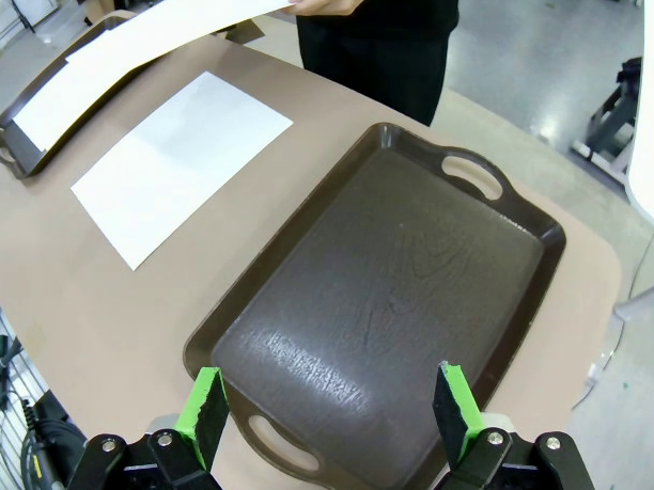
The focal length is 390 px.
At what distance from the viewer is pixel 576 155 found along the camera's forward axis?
118.3cm

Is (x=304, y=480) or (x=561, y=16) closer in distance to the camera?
(x=304, y=480)

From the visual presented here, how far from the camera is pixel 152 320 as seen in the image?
379 mm

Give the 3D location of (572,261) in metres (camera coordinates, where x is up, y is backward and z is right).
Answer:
(-0.016, -0.379, 0.276)

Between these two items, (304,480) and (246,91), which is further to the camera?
(246,91)

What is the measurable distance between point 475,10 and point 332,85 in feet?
5.288

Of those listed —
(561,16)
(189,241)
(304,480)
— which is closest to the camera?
(304,480)

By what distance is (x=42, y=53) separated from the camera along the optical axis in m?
1.564

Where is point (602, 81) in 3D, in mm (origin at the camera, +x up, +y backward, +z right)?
(736, -1308, 1222)

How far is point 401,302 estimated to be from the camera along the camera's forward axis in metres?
0.365

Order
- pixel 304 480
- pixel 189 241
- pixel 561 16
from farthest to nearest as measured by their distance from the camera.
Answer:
1. pixel 561 16
2. pixel 189 241
3. pixel 304 480

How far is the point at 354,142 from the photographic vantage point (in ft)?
1.369

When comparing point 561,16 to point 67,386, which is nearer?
point 67,386

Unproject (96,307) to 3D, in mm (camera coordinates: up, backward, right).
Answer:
(-70, -388, -263)

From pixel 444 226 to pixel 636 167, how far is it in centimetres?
31.5

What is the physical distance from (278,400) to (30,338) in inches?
12.97

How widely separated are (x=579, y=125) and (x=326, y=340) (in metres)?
1.419

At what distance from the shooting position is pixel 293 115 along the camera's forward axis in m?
0.471

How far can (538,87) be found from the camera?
132.5 centimetres

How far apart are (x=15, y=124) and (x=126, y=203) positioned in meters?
0.368

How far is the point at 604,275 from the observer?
366 millimetres

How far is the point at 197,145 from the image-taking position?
466 mm

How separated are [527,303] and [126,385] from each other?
422mm
